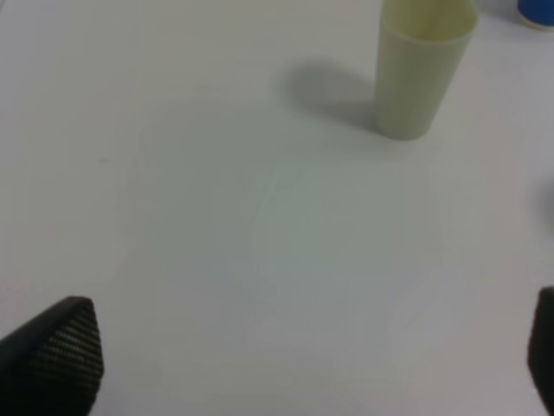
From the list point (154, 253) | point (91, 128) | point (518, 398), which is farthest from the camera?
point (91, 128)

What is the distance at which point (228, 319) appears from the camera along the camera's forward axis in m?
0.361

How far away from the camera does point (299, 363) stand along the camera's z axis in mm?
340

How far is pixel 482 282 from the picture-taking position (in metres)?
0.376

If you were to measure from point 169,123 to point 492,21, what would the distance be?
0.367 m

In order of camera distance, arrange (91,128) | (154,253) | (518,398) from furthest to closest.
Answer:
(91,128) > (154,253) > (518,398)

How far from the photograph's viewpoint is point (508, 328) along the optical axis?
35.3 centimetres

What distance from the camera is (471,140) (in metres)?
0.465

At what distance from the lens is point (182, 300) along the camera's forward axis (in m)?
0.371

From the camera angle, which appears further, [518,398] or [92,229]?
[92,229]

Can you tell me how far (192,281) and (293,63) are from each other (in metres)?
0.264

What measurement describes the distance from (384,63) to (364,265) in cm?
15.9

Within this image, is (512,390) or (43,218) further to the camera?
(43,218)

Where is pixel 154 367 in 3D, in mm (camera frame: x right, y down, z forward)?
(-78, 104, 340)

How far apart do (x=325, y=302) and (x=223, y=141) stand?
0.182 m

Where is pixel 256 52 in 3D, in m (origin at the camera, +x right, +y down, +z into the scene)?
(-0.020, -0.158, 0.549)

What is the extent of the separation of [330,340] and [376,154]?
179 millimetres

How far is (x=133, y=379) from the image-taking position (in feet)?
1.101

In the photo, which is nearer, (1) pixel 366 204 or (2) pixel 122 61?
(1) pixel 366 204

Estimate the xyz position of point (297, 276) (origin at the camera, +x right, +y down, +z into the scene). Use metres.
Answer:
(0.015, 0.052, 0.381)

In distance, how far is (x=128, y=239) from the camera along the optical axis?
1.329 feet

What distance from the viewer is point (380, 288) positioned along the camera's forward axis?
0.374 metres

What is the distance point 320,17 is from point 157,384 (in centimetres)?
42.3
